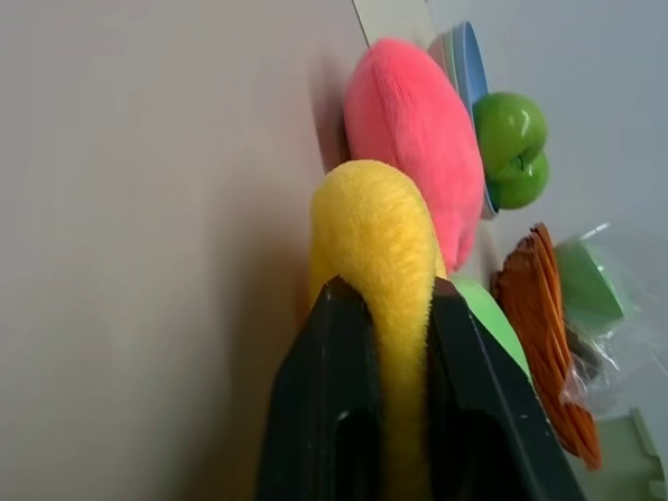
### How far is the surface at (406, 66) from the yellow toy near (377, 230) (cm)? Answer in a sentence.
Measured point to point, the surface at (406, 66) and the yellow toy near (377, 230) are 11.1 cm apart.

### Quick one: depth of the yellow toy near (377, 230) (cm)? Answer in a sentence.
The camera is separated from the yellow toy near (377, 230) by 7.8 cm.

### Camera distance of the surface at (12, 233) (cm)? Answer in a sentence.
Along the camera's viewing axis, the surface at (12, 233) is 6.1 cm out.

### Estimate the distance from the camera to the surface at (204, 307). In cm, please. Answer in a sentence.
From where the picture was taken, the surface at (204, 307) is about 8.7 cm away.

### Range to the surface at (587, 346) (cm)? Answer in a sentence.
Along the camera's viewing axis, the surface at (587, 346) is 41.1 cm out.

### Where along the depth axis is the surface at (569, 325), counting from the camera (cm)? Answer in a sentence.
The camera sees the surface at (569, 325) at a depth of 43.0 cm.

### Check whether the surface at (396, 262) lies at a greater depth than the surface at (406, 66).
no

